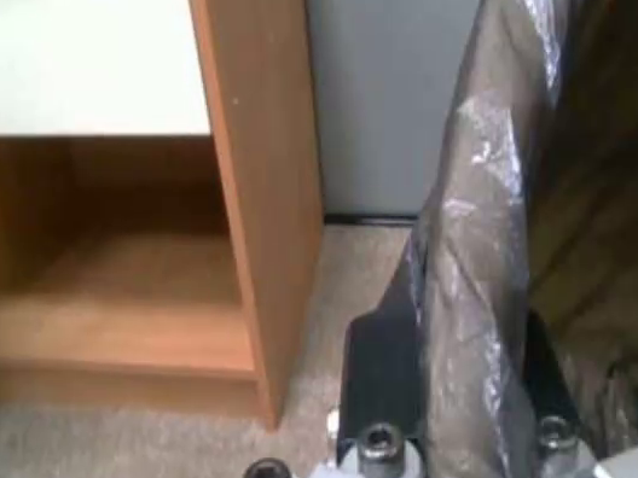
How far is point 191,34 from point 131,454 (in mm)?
383

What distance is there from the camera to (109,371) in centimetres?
69.9

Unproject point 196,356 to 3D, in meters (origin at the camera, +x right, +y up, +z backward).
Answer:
(-0.135, -0.098, -0.684)

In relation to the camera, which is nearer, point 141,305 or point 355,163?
point 141,305

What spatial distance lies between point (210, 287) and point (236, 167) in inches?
9.56

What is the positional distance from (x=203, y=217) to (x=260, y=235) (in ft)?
0.882

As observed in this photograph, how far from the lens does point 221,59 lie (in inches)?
20.05

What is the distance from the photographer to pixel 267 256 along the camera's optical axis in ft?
2.092

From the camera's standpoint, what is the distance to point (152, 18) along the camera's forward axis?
0.484 m

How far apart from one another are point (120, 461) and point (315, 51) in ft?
1.507

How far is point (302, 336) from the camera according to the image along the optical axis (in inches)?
30.59

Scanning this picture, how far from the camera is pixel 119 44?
499 millimetres

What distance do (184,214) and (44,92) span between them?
13.76 inches

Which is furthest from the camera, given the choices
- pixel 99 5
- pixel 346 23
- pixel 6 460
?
pixel 346 23

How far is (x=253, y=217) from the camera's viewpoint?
589 mm

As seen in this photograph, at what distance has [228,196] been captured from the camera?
0.549 m

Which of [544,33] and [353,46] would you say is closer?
[544,33]

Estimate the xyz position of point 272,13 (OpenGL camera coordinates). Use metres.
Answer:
(-0.046, 0.175, -0.637)

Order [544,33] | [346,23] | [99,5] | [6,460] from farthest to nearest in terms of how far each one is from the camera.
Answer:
[346,23] > [6,460] > [99,5] > [544,33]

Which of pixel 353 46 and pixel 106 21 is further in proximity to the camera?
pixel 353 46

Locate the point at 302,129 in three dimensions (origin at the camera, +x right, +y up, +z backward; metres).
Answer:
(-0.018, 0.103, -0.763)

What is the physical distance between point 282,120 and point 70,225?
1.240ft

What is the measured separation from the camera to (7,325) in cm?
75.6
